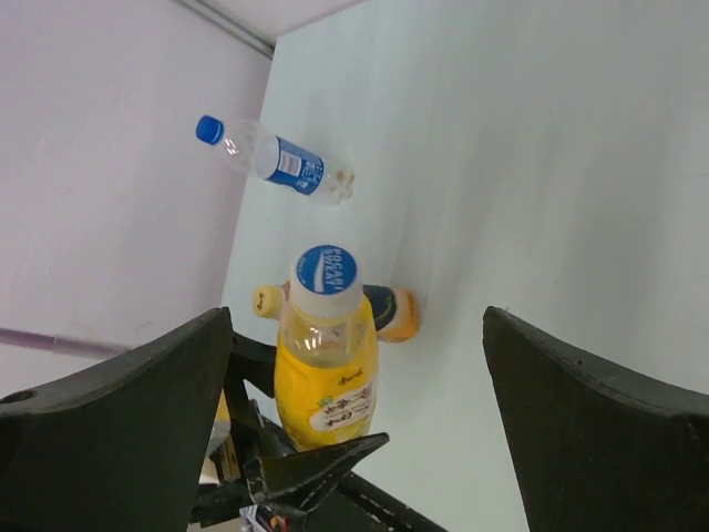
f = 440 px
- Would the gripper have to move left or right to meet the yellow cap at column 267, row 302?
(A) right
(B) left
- B
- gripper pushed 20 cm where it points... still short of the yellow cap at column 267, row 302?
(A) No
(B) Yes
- A
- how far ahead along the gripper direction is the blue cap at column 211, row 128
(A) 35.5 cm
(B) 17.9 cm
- A
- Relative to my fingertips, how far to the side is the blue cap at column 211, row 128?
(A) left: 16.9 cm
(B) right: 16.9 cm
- A
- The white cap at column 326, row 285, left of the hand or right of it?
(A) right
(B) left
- B
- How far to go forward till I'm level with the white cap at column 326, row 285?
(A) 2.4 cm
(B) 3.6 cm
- A
